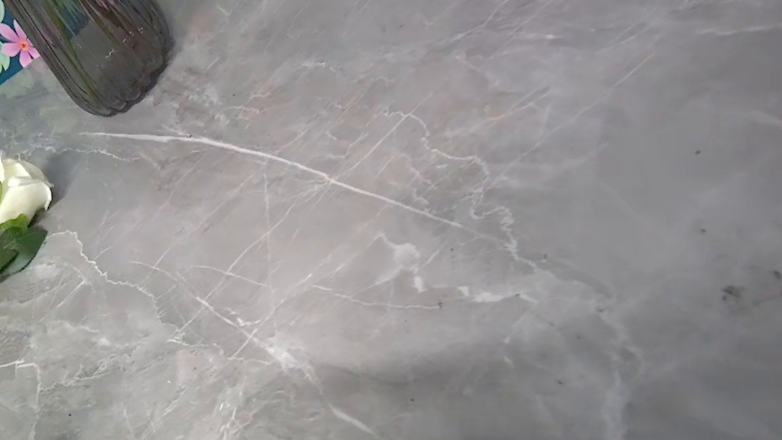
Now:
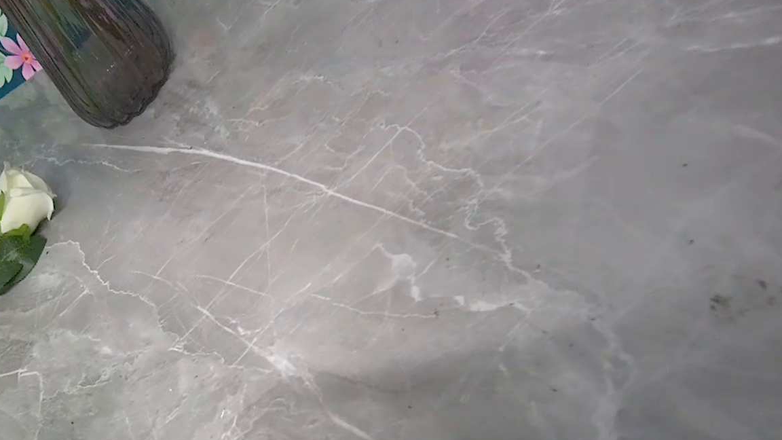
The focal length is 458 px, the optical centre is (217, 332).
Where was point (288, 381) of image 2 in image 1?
[288, 373]
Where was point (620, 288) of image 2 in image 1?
[629, 279]
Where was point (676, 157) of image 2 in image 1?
[688, 144]
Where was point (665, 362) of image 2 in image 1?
[675, 355]
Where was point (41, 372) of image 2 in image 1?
[38, 364]
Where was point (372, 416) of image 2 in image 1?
[374, 409]
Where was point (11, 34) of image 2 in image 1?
[8, 21]
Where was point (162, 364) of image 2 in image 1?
[161, 356]
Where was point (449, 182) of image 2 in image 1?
[454, 170]
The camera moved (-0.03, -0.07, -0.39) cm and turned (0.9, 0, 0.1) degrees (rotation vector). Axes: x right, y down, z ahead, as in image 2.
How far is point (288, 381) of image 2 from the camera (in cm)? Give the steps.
In image 1: (288, 373)
Lens distortion: small
Corrected for the turn = (288, 373) rotated by (-0.9, 0, -0.1) degrees = (288, 380)
Disparity in y = 380 − 381 = -1 px, too small to triangulate
Estimated depth ≈ 22.7 cm
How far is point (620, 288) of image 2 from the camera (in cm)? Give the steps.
In image 1: (629, 279)
Lens distortion: small
Corrected for the turn = (629, 279) rotated by (-0.9, 0, -0.1) degrees = (628, 286)
Disparity in x = 628 − 620 = 8 px, too small to triangulate
Estimated depth ≈ 17.2 cm
